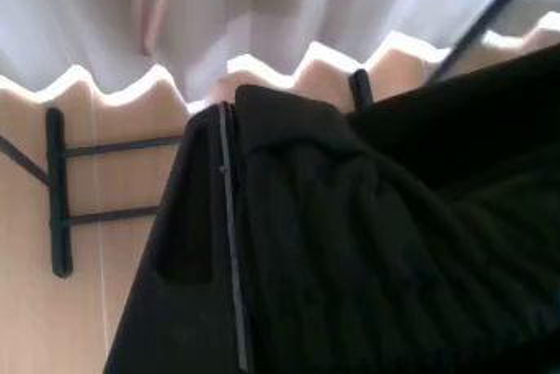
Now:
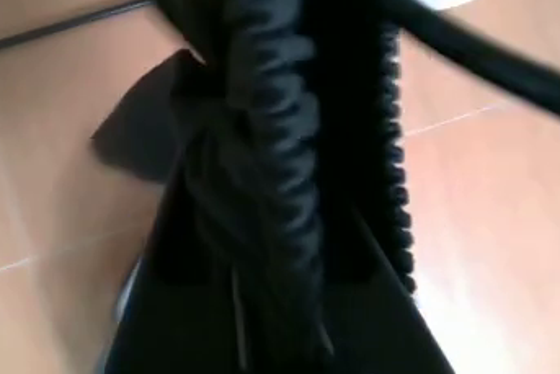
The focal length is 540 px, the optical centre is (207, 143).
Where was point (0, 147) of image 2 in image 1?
[109, 310]
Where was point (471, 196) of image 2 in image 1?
out of view
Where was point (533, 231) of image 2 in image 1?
out of view
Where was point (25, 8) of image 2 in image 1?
[161, 181]
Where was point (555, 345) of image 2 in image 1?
out of view
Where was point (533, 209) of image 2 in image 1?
out of view
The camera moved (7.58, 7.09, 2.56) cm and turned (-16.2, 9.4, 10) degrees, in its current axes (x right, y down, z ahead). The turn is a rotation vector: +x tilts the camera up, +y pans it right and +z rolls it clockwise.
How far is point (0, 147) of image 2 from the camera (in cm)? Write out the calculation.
In image 1: (109, 310)
Lens distortion: small
With the camera's turn undone = (109, 310) rotated by (16.2, -9.4, -10) degrees = (39, 178)
Disparity in x = 39 - 0 = 39 px
Pixels from centre = 39 - 207 = -168 px
Depth = (focal length * move right - pixels from centre * move ahead) / disparity = (540 * 7.58 - (-168) * 2.56) / 39 = (4093.2 - (-430.08)) / 39 = 4523.28 / 39 = 116.0 cm
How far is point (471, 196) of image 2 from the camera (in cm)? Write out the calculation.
In image 1: out of view, so can't triangulate
Depth by eye ~ 127.8 cm
